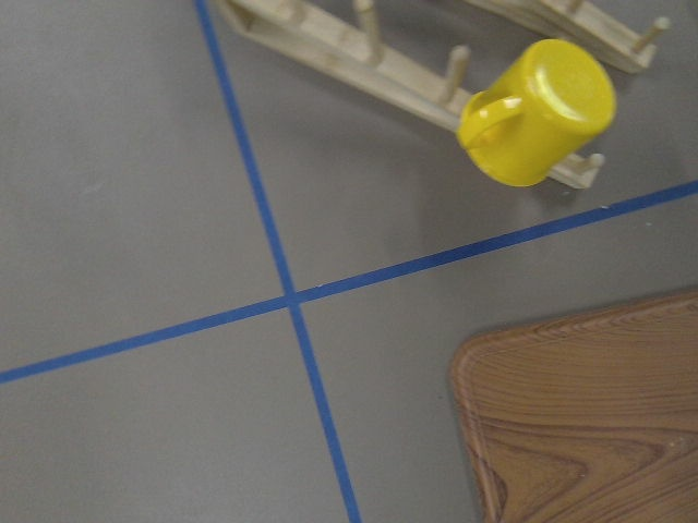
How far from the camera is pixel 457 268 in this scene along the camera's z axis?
1.351 feet

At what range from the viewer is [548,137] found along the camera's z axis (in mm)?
303

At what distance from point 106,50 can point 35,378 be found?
29.6 centimetres

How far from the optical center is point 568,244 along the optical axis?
0.40 metres

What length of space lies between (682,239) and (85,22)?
52.8cm

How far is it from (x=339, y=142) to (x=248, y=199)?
3.58 inches

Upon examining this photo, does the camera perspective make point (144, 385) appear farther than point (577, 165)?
Yes

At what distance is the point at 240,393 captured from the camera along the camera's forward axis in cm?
43.2

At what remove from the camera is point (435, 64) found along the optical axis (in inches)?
16.14

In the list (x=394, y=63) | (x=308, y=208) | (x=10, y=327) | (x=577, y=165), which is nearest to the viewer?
(x=394, y=63)

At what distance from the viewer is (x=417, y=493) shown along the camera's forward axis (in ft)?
1.38

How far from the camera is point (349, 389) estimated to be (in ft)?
1.39

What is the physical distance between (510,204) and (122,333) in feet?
1.14

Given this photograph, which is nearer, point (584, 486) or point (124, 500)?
point (584, 486)

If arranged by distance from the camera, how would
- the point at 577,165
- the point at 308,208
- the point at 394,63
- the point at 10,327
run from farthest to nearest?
the point at 10,327, the point at 308,208, the point at 577,165, the point at 394,63

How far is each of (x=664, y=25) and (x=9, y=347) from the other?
580 millimetres

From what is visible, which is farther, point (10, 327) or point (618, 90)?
point (10, 327)

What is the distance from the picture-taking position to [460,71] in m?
0.30

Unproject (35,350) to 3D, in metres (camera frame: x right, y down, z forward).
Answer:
(-0.279, 0.077, 0.449)

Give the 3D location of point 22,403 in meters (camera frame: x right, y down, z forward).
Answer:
(-0.293, 0.126, 0.452)

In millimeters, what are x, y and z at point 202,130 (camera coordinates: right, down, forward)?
(-125, -113, 430)

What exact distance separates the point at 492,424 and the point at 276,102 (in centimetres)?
31.4

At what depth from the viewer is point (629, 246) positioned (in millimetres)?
399
